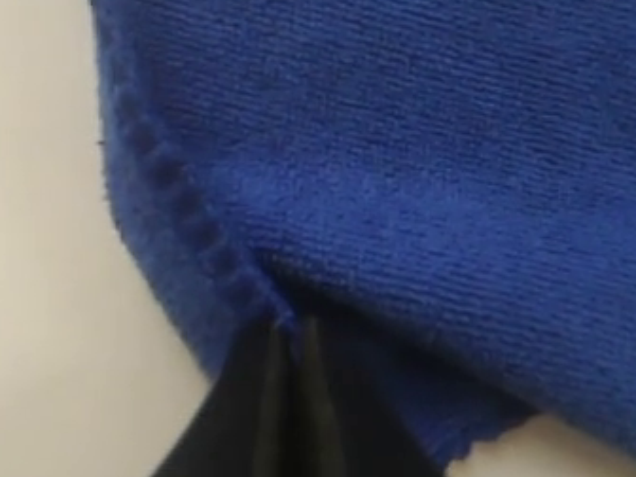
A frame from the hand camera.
> how far away is the spot at pixel [176, 17] from the camera in this shot
4.9 inches.
> Can you tell how far the spot at pixel [137, 89] is from the camera?
4.7 inches.
> depth from camera for the spot at pixel [152, 447]
5.3 inches.
> If I drew a straight line from the spot at pixel [404, 74] to the spot at pixel [176, 17], how long would it be?
1.3 inches.
